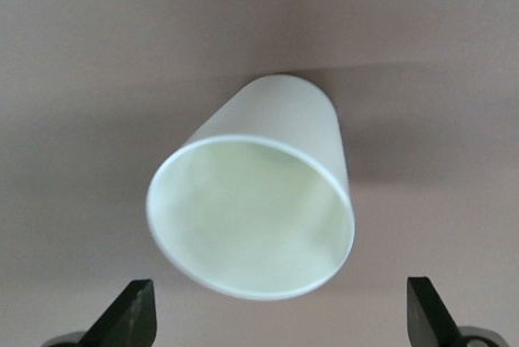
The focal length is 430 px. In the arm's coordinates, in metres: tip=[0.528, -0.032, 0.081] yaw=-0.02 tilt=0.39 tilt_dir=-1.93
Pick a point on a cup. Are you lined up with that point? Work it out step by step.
Cup: pixel (251, 212)
Spot straight below the gripper: (291, 238)
Error right in the image ≈ -0.021 m
Error up in the image ≈ 0.002 m
Image right, in the arm's axes = (cos(yaw), sin(yaw)) = (cos(-0.02), sin(-0.02)) = (1.000, -0.020)
Image up, in the arm's axes = (-sin(yaw), cos(yaw)) = (0.020, 1.000)
Move = error right × image right + error up × image up = -0.021 × (1.000, -0.020) + 0.002 × (0.020, 1.000) = (-0.021, 0.002) m
New position = tip + move = (0.528, -0.032) + (-0.021, 0.002) = (0.507, -0.030) m
Length of the move = √((-0.021)² + 0.002²) = 0.021 m
Lined up (within 0.02 m)? 0.021 ≥ 0.02, so no
